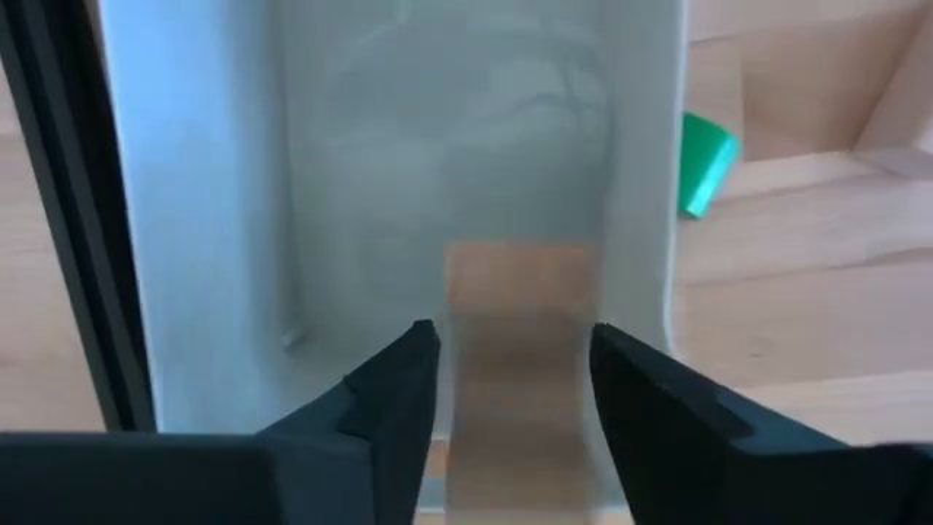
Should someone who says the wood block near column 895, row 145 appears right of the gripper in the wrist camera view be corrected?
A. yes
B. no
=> B
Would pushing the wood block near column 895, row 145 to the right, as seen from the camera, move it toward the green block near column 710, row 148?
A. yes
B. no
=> B
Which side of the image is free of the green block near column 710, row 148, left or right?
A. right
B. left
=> B
